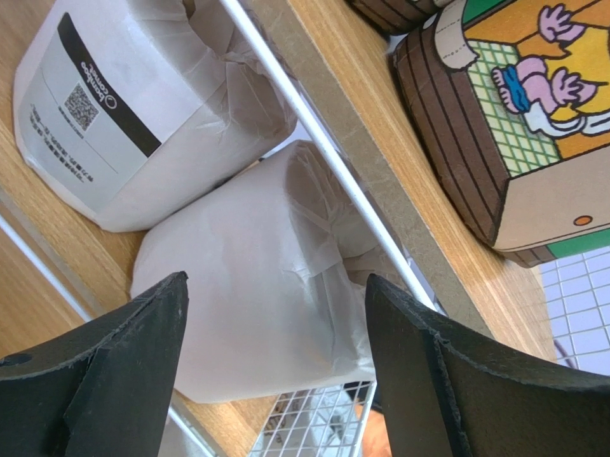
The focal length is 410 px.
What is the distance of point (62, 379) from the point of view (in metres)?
0.06

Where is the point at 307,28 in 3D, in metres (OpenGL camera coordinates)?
(0.000, 0.048, -0.098)

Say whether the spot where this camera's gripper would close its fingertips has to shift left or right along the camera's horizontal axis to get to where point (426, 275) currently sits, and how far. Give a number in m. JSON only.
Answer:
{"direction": "right", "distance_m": 0.044}

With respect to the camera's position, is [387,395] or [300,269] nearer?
[387,395]

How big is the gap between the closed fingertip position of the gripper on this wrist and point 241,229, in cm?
2.6

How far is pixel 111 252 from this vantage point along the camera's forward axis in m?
0.21

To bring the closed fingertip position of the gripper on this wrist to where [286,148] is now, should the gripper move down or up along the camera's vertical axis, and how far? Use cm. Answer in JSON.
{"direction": "up", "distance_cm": 5.3}

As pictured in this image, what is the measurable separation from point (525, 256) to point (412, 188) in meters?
0.06

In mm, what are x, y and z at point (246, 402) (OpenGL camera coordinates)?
(-35, -104, -244)

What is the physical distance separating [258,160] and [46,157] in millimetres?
98

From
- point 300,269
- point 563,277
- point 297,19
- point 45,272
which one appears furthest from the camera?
point 563,277

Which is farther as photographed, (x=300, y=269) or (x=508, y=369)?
(x=300, y=269)

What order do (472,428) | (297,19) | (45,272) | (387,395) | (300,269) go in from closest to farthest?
(472,428)
(297,19)
(387,395)
(300,269)
(45,272)

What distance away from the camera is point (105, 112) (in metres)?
0.16

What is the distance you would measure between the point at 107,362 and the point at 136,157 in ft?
0.35

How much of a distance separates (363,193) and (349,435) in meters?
0.48

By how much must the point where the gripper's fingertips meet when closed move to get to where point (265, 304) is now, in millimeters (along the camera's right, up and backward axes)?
(-4, -7, 0)

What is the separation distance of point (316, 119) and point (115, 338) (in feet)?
0.23

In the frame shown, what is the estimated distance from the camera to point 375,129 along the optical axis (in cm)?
10.8

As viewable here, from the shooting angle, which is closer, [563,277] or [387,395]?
[387,395]

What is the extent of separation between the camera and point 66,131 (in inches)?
6.63

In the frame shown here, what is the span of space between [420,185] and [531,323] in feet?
0.28

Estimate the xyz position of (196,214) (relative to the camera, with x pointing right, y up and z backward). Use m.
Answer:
(-0.048, 0.006, -0.180)

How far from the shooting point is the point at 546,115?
0.12 m

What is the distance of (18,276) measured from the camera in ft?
1.25

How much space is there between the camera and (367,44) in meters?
0.13

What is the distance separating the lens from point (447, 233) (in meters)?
0.12
